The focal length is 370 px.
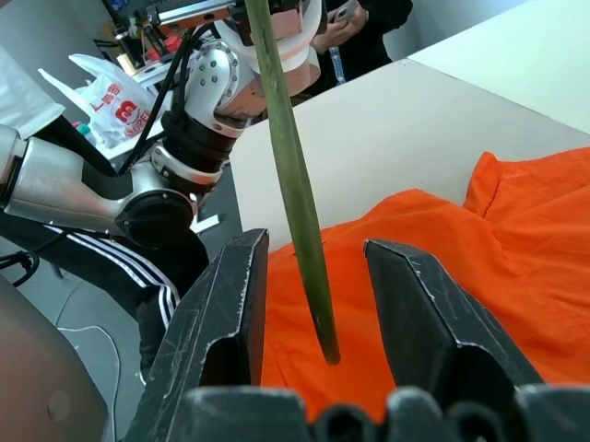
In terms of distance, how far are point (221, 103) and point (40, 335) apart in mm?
210

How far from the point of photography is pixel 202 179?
0.33 m

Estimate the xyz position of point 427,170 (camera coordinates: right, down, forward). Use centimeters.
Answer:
(15.8, -5.7, 41.7)

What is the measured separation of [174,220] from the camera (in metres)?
0.33

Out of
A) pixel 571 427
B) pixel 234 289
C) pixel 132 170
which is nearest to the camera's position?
pixel 571 427

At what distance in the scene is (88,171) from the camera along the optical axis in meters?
0.32

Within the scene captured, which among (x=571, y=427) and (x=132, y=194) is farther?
(x=132, y=194)

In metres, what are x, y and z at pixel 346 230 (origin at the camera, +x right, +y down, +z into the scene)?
(0.056, 0.010, 0.365)

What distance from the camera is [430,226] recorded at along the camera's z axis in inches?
12.44

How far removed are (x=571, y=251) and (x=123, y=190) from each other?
359 millimetres

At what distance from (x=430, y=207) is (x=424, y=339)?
293 millimetres

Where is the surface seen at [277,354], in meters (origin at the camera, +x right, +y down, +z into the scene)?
(-0.010, 0.107, 0.288)

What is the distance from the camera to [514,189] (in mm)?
330

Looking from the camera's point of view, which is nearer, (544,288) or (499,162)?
(544,288)

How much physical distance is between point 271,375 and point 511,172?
0.29 metres

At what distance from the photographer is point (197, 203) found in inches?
13.77

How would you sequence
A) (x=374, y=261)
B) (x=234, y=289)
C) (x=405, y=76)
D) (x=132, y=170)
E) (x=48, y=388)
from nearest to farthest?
(x=234, y=289) < (x=374, y=261) < (x=48, y=388) < (x=132, y=170) < (x=405, y=76)

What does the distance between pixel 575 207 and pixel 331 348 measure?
0.943ft

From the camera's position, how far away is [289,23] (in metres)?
0.19

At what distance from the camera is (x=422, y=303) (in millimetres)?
66

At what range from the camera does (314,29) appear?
21.0 centimetres

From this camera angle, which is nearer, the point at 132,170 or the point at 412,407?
the point at 412,407

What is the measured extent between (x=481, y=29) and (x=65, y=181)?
74.4 centimetres
